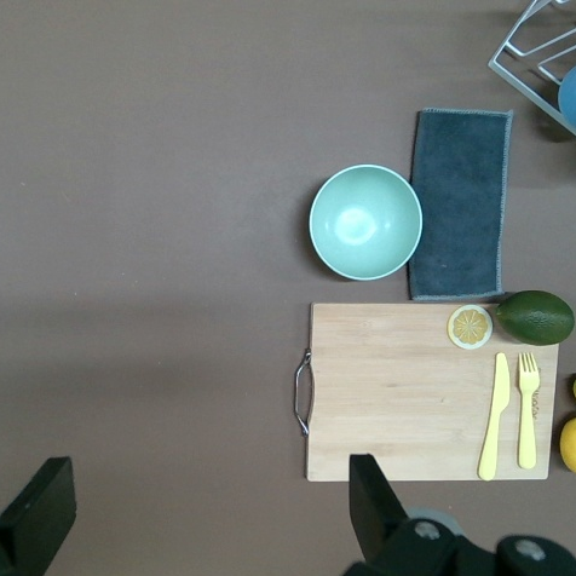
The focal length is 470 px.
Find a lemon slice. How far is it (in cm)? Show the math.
Location: (471, 326)
Edge pixels: (470, 305), (470, 349)
Size in the image = 349 − 305 = 44 px
Actual size ≈ 5.6 cm
Depth = focal length × actual size / size in the image = 470 × 5.6 / 44 = 59.8 cm
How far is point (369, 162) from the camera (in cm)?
58.8
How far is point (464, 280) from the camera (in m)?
0.602
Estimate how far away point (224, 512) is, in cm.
62.3
